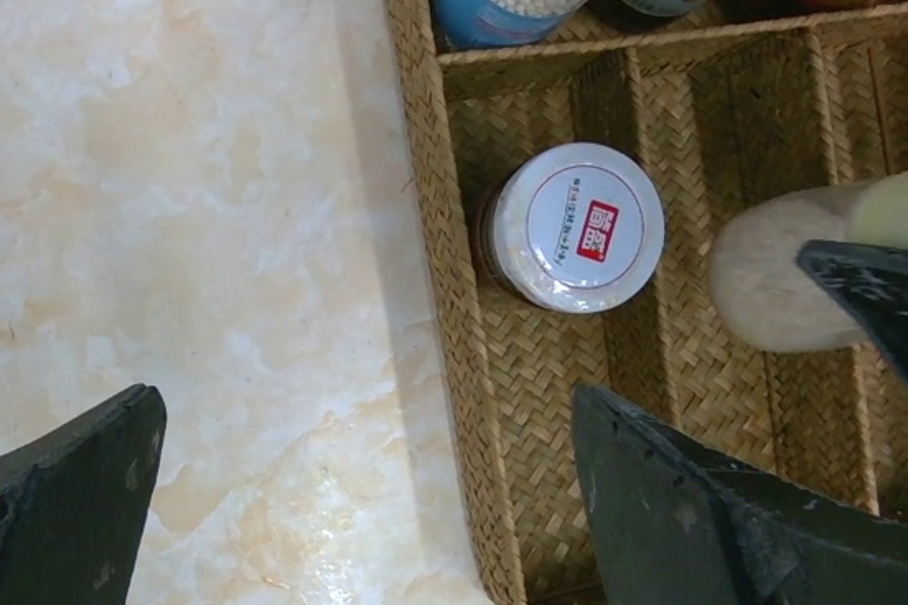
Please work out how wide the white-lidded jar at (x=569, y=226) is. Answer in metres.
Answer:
0.065 metres
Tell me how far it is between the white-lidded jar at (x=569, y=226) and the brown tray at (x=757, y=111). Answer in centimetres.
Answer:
16.4 centimetres
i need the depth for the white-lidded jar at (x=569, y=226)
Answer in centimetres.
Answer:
25.5 centimetres
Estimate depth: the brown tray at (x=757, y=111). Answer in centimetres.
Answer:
34.6 centimetres
